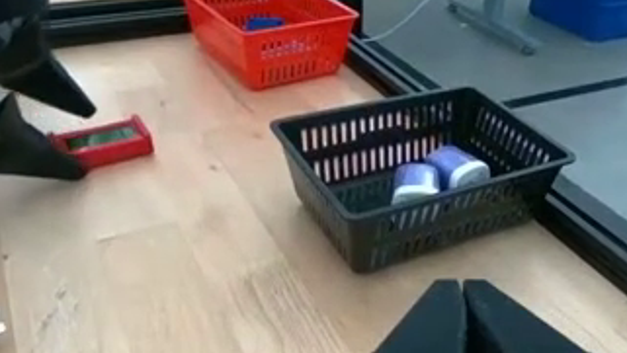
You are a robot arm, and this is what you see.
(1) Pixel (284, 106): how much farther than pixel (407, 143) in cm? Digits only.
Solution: 9.1
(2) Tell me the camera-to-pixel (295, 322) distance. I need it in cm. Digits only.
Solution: 32.6
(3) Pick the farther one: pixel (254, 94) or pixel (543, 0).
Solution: pixel (543, 0)
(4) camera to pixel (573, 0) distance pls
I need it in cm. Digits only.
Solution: 276.8
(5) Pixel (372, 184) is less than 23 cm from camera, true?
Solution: no
